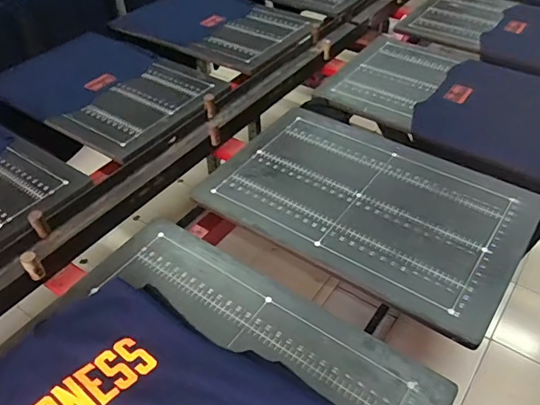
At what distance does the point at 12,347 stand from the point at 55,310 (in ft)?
0.28

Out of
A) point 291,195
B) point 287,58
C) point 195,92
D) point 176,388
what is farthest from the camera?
point 287,58

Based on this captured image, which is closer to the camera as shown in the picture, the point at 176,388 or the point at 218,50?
the point at 176,388

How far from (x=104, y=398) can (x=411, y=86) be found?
3.567 feet

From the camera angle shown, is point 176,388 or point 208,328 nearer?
point 176,388

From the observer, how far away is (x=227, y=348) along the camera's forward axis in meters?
0.69

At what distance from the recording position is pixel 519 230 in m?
0.90

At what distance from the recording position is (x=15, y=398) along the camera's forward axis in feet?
2.06

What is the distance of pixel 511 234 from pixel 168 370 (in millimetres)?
674

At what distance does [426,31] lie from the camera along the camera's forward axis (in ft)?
5.25

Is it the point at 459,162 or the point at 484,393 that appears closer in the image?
the point at 459,162

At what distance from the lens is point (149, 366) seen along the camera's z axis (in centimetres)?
65.5

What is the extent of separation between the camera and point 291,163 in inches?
40.67

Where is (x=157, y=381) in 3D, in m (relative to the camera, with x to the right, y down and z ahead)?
(-0.162, 0.259, 0.641)

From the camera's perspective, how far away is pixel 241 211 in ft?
3.07

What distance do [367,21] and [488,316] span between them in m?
1.15

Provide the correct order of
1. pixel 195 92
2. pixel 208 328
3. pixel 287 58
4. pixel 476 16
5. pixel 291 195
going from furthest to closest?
pixel 476 16 → pixel 287 58 → pixel 195 92 → pixel 291 195 → pixel 208 328

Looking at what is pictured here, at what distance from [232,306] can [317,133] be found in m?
0.54

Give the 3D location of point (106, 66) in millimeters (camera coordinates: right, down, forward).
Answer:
(-530, -436, 1497)

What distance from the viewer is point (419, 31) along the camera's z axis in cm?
159.0

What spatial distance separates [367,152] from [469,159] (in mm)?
237

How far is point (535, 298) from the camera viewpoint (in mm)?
1887

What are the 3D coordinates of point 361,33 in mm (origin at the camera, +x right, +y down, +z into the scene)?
(315, -582, 1658)
